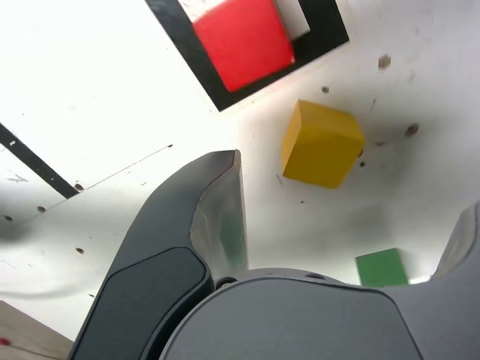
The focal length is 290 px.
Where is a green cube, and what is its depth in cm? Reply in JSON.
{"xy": [382, 267], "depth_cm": 27.5}
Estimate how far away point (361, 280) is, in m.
0.278
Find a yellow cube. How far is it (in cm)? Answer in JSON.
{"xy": [322, 143], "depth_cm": 17.7}
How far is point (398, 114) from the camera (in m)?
0.203
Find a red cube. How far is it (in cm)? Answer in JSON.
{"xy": [244, 40], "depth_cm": 14.8}
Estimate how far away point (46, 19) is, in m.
0.191
